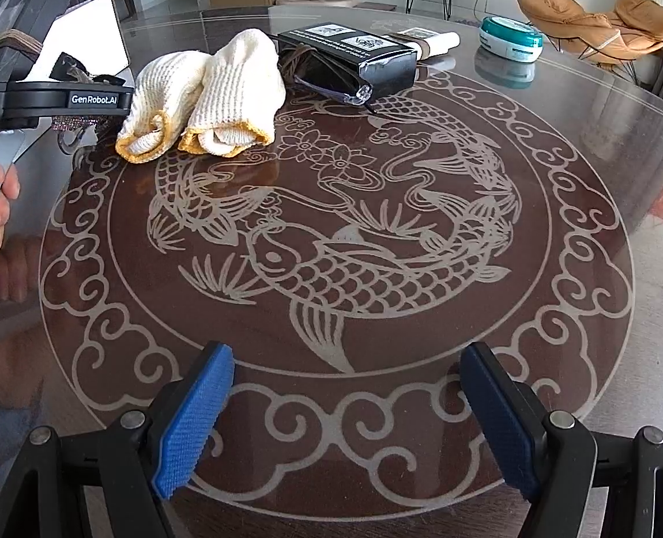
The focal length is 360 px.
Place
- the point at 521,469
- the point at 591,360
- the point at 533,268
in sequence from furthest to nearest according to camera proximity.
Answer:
the point at 533,268
the point at 591,360
the point at 521,469

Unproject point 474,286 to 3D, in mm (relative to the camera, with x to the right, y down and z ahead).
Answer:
(60, 8, 141)

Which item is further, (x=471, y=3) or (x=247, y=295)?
(x=471, y=3)

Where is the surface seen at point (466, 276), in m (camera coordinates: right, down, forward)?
(0.058, 0.004, 0.145)

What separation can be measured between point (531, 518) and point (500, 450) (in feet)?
0.106

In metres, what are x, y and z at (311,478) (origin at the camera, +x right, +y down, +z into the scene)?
(-0.007, 0.069, 0.102)

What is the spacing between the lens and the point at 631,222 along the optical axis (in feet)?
0.525

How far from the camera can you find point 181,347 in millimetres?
130

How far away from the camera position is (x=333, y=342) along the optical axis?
130 mm

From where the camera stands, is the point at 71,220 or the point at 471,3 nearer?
the point at 71,220

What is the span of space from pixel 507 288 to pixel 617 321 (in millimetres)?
63

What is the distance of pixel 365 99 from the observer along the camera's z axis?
0.219 meters

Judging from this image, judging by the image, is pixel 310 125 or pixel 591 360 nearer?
pixel 591 360

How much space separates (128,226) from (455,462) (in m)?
0.187

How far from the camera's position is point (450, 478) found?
99mm

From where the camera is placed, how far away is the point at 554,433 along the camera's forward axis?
0.064 m

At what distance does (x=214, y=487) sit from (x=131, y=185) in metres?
0.173

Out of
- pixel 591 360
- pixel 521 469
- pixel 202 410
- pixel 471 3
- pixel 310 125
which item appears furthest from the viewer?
pixel 471 3

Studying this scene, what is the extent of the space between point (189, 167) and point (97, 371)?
0.128 metres

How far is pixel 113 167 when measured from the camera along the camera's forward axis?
0.200 meters

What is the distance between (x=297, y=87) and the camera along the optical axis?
24.0cm

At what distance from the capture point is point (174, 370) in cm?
12.4

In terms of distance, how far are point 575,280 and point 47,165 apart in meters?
0.371
